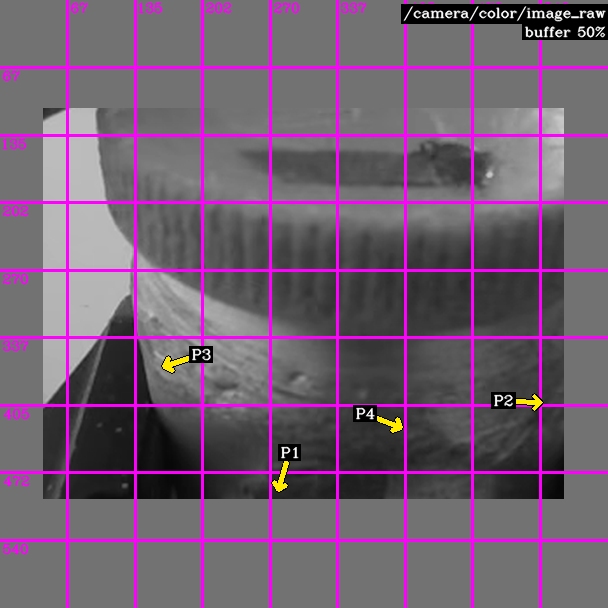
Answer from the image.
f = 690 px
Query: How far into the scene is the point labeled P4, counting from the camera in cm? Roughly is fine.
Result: 6 centimetres
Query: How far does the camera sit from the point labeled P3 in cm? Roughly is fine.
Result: 6 centimetres
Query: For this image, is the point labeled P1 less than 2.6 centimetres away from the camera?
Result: Nope
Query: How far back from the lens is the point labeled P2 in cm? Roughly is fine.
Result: 6 centimetres
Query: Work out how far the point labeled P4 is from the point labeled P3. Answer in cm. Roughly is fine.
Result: 2 centimetres
